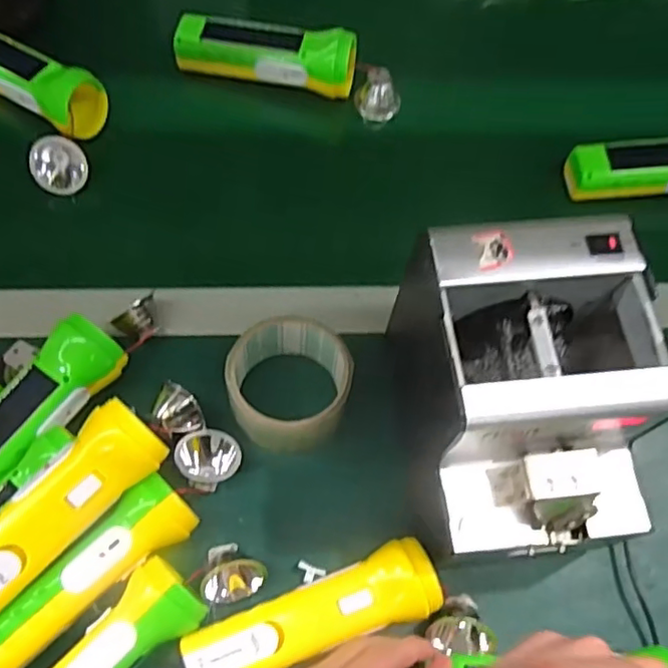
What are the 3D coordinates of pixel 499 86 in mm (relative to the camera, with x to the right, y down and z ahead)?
(253, -361, 1046)

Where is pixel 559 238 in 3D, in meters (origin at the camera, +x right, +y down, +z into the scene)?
(0.128, -0.048, 0.374)

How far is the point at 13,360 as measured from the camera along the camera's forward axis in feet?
1.442

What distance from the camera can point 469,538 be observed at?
34.9cm

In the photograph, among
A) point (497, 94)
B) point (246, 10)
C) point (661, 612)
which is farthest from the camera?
point (497, 94)

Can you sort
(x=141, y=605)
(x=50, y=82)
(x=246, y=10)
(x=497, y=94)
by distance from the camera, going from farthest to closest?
(x=497, y=94) → (x=246, y=10) → (x=50, y=82) → (x=141, y=605)

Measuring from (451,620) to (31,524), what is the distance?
268mm

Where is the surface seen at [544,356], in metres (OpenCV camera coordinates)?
(0.117, 0.018, 0.354)

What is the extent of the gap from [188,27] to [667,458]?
554mm

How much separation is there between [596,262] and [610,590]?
0.226 metres

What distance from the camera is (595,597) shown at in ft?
1.340

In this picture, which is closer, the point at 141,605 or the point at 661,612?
the point at 141,605

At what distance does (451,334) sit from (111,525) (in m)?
0.237

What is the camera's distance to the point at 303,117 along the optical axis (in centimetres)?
65.3

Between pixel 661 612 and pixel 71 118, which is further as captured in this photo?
pixel 71 118

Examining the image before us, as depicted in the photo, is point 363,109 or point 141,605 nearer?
point 141,605

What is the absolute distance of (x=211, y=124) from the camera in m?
0.653

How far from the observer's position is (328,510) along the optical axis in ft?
1.409

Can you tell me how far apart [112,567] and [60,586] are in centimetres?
3.2

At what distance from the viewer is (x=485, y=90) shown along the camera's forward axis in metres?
1.038

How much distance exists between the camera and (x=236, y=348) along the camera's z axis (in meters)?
0.427

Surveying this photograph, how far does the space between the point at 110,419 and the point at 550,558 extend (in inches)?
12.48

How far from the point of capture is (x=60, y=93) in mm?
554
